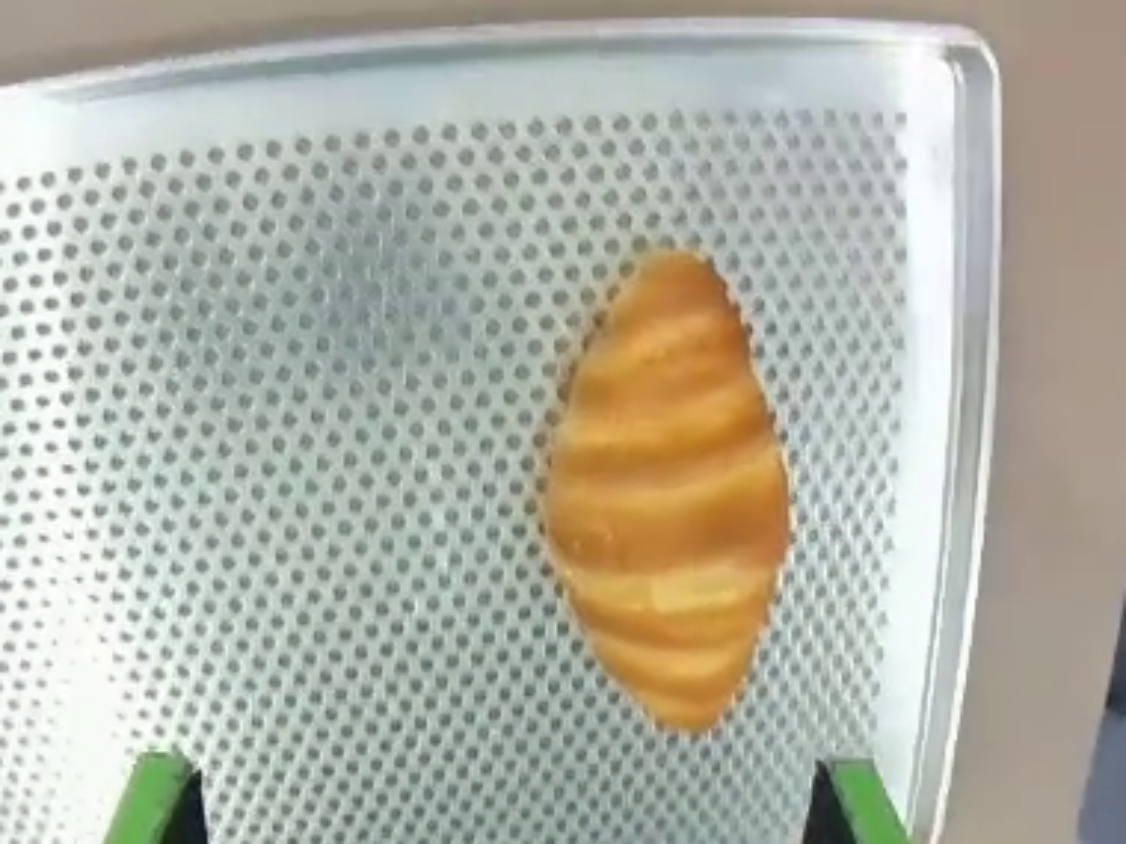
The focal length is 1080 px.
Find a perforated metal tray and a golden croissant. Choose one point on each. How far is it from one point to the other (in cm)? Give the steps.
Perforated metal tray: at (137, 389), depth: about 29.8 cm
Golden croissant: at (665, 487), depth: about 28.4 cm
Offset across the image: about 15.1 cm
Depth offset = 29.8 - 28.4 = 1.4 cm
Straight-line distance = sqrt(offset across the image^2 + depth offset^2) = sqrt(15.1^2 + 1.4^2) = 15.2 cm
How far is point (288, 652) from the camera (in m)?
0.331
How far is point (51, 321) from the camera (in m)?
0.288
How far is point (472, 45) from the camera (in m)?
0.280
